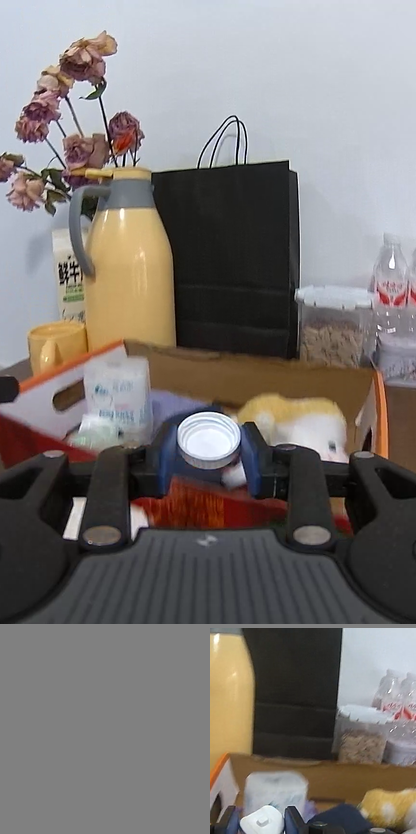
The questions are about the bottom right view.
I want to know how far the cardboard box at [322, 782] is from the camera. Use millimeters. approximately 413 mm
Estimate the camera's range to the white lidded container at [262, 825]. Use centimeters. approximately 14 cm
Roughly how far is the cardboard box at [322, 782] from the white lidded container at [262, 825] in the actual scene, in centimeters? approximately 28 cm
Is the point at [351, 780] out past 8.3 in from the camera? yes
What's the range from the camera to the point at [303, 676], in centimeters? approximately 54 cm
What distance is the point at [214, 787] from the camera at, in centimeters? approximately 30 cm
